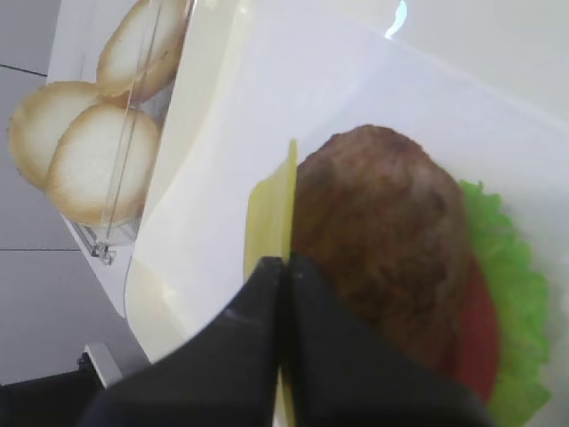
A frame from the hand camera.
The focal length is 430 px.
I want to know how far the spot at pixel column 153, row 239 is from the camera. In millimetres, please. 301
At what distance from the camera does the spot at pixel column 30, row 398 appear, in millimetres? 444
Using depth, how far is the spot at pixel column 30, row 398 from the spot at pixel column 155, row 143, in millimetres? 333
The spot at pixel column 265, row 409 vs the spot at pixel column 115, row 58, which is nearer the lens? spot at pixel column 265, row 409
